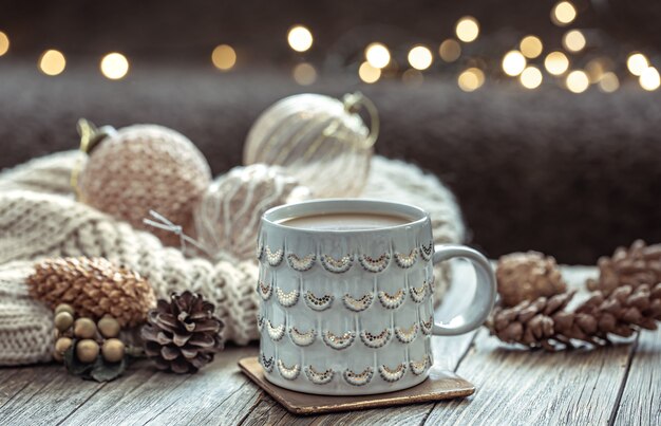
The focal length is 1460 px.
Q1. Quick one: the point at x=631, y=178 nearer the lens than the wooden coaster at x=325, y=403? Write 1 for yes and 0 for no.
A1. 0

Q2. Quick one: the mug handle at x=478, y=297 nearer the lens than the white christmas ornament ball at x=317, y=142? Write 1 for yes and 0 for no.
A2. 1

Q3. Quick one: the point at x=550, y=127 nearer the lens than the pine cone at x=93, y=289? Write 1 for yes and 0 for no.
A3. 0

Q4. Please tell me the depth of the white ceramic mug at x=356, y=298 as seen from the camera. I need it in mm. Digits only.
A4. 706

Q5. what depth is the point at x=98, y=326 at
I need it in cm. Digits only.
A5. 77.4

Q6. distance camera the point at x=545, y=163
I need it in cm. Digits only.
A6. 123.1

